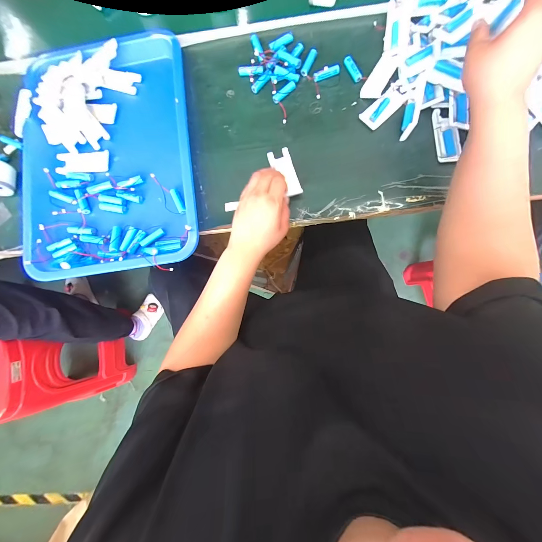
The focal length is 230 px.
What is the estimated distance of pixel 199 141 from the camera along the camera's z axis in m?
0.460

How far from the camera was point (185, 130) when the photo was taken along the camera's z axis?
41.9 centimetres

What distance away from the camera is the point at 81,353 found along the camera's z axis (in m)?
1.128

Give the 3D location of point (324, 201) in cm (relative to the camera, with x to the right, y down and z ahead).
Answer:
(10.3, -13.4, 44.1)

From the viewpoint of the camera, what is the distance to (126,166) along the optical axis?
0.461 m

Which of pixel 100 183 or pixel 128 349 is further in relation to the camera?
pixel 128 349

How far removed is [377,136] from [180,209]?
400mm

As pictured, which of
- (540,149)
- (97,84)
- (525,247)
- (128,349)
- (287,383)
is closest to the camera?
(287,383)

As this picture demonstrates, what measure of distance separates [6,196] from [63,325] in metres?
0.454

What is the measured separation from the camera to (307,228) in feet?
2.081

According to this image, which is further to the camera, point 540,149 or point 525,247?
point 540,149

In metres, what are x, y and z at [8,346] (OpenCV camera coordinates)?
(-0.794, 0.228, 0.696)

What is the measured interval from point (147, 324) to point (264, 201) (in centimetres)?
106.2

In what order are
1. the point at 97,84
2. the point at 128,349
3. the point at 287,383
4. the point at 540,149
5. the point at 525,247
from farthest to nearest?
1. the point at 128,349
2. the point at 97,84
3. the point at 540,149
4. the point at 525,247
5. the point at 287,383

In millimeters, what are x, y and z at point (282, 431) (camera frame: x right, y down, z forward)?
(10, 137, 196)

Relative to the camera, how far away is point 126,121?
475 mm

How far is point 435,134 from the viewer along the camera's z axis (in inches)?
16.74

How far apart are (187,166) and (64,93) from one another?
0.298m

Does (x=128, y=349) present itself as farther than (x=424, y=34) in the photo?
Yes

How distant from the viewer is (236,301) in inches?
15.01

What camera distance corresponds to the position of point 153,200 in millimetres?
446

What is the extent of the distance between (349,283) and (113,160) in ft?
1.776

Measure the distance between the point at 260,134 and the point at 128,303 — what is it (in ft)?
3.565
